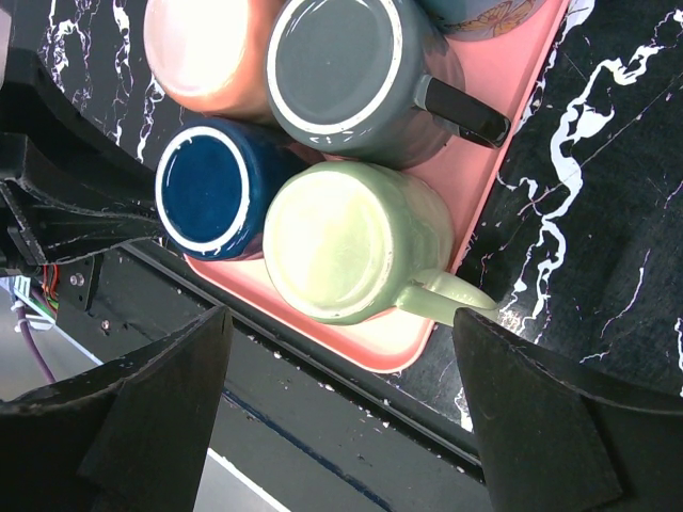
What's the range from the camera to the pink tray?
~23.7 cm
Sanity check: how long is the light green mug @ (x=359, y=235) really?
~10.9 cm
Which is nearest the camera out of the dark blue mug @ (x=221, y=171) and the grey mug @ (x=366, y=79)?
The grey mug
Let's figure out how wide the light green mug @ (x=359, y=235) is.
~6.9 cm
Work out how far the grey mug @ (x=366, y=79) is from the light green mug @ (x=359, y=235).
~6.9 cm
